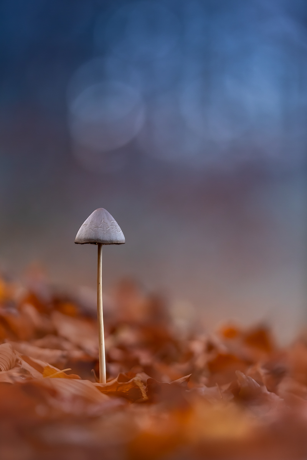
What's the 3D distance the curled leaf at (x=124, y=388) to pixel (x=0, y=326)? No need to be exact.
Approx. 13 cm.
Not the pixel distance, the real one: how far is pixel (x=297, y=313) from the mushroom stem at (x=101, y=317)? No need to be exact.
Approx. 18 cm.
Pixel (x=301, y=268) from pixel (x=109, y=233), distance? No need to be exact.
Approx. 20 cm.
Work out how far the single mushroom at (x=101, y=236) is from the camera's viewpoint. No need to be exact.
Approx. 22 cm.
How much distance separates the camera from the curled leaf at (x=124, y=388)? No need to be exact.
Approx. 21 cm.
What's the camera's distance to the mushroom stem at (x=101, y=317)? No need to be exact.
Approx. 23 cm.
